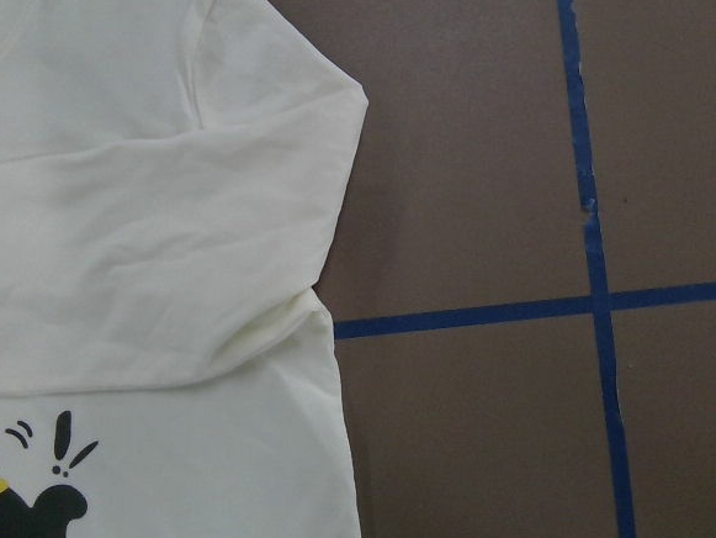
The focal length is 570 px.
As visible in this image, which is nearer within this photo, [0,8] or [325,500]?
[325,500]

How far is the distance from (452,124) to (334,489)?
21.4 cm

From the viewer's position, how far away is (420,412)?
0.32 meters

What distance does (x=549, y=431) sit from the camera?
1.041 feet

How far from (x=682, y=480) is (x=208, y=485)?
261 millimetres

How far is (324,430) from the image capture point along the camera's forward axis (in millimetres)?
310

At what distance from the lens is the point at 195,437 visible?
31.0 centimetres

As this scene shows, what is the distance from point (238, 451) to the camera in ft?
1.02

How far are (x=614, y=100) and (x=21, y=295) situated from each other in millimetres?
350

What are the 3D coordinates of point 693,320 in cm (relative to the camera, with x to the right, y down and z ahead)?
(19.0, 2.9, 32.0)

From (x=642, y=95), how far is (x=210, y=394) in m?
0.30

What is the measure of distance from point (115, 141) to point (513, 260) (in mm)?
236

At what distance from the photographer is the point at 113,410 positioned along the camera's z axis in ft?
1.02

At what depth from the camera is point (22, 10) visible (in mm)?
329

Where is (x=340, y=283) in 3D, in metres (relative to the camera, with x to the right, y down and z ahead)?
(-0.010, 0.008, 0.322)

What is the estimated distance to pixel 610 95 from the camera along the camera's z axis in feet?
1.07

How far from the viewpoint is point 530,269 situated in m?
0.32

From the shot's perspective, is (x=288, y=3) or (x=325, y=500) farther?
(x=288, y=3)

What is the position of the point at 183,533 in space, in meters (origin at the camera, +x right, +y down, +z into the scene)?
(-0.094, 0.143, 0.308)

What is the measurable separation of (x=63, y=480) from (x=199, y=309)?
4.65 inches
